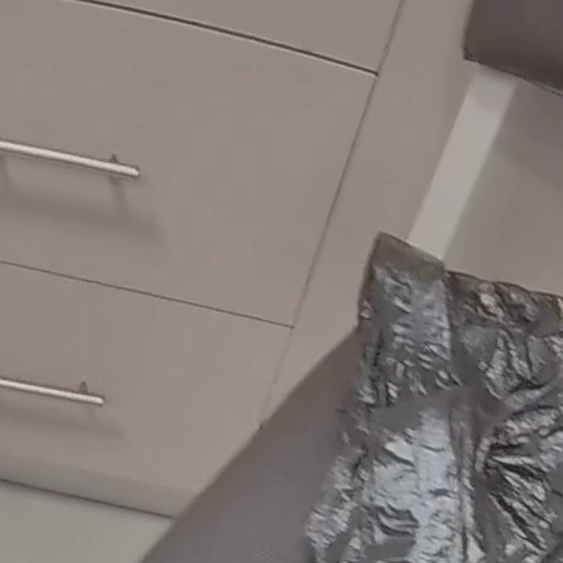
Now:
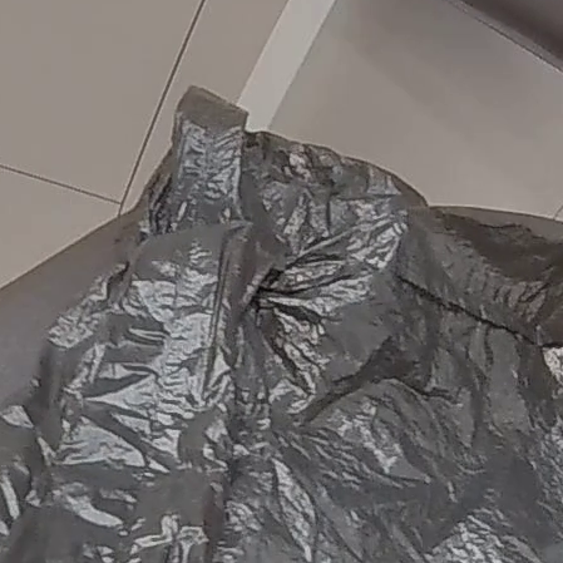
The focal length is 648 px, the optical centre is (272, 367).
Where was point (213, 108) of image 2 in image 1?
[406, 257]
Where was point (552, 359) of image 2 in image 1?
out of view
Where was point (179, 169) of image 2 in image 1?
[388, 329]
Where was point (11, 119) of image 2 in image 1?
[183, 257]
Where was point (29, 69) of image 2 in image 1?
[197, 209]
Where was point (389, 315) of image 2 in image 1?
out of view
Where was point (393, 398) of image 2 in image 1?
out of view
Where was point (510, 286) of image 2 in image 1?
out of view
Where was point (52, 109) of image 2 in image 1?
[221, 245]
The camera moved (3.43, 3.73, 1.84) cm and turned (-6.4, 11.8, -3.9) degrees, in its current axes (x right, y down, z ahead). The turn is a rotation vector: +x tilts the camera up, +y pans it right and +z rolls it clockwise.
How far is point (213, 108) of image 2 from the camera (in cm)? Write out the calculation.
Same point in image 1: (406, 257)
Lens distortion: too large to triangulate
Depth by eye: about 28.0 cm
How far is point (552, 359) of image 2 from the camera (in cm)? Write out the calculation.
Same point in image 1: out of view, so can't triangulate
Depth by eye: about 30.9 cm
